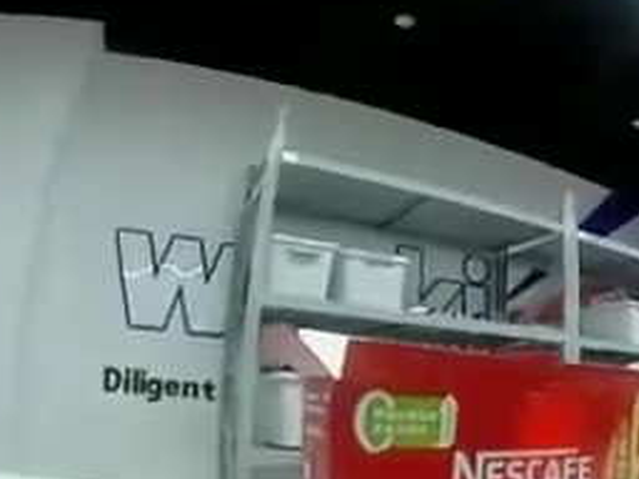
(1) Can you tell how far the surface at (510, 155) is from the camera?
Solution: 3.271 meters
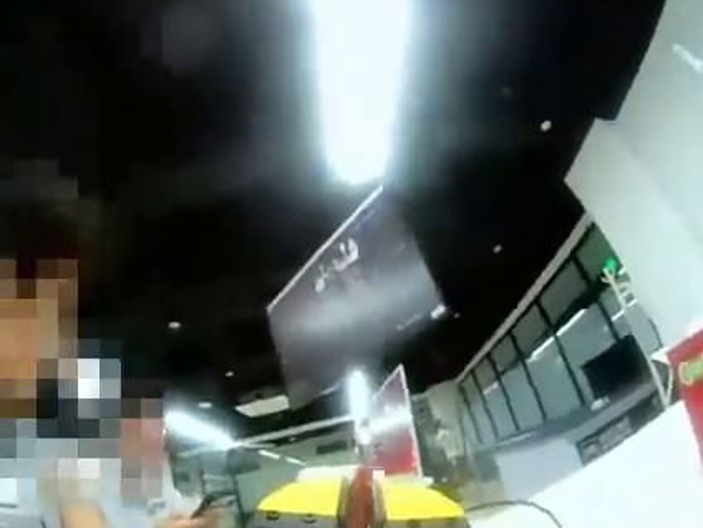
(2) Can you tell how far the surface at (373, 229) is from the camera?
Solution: 0.826 meters
